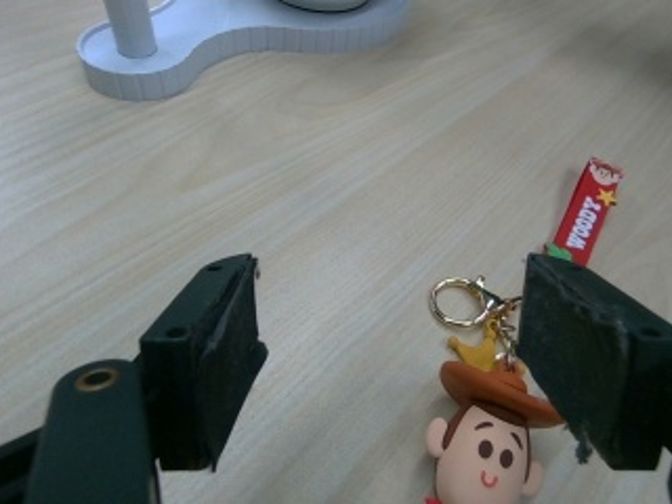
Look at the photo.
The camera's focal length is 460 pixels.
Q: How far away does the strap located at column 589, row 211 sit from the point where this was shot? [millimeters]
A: 208 mm
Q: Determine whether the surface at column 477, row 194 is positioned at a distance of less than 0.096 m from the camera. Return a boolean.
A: false
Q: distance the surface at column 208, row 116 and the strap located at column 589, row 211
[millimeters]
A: 192 mm
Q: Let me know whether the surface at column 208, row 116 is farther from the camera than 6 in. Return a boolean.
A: true
